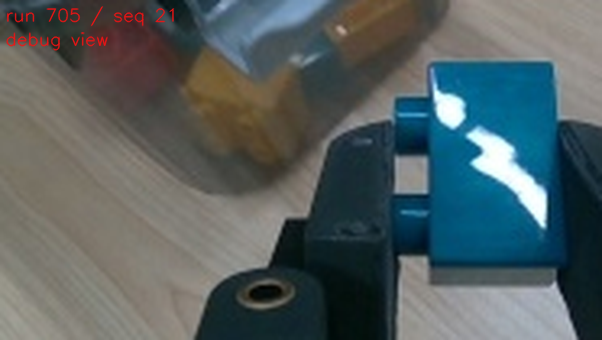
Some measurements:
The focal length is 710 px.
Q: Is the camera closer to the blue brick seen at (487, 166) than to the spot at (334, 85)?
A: yes
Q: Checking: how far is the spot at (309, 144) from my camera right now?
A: about 25 cm
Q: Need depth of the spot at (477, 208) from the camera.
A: about 9 cm
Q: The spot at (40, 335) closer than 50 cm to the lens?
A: yes
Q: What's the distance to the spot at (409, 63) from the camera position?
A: about 26 cm
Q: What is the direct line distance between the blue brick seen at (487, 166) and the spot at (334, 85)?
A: about 15 cm
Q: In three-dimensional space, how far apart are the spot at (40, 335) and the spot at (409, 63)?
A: about 15 cm
